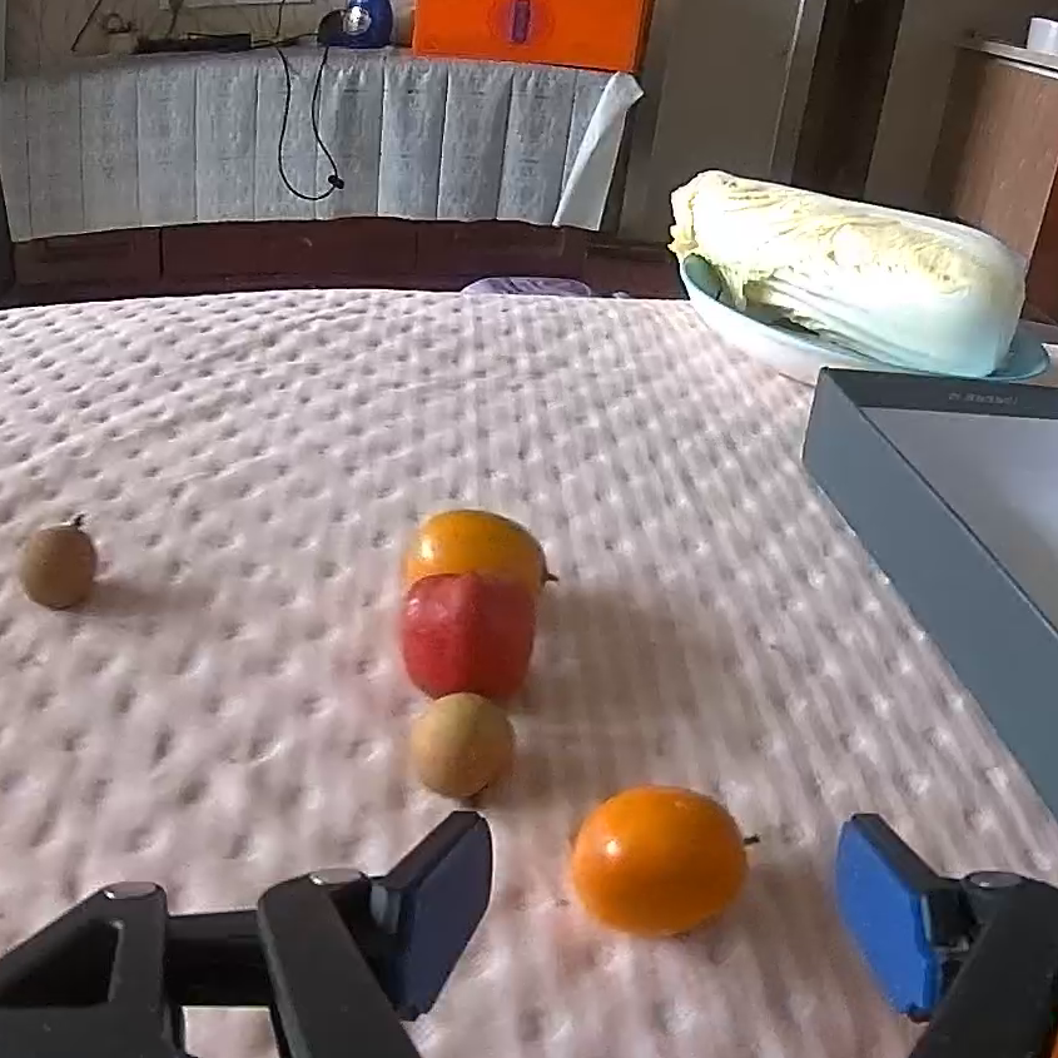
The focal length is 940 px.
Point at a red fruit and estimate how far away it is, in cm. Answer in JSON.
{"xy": [470, 629], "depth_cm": 21.5}
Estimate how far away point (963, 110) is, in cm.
302.5
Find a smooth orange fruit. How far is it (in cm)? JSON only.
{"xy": [657, 860], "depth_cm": 17.8}
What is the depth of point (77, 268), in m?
1.444
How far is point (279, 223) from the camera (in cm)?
149.7
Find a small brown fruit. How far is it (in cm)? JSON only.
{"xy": [463, 741], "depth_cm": 20.1}
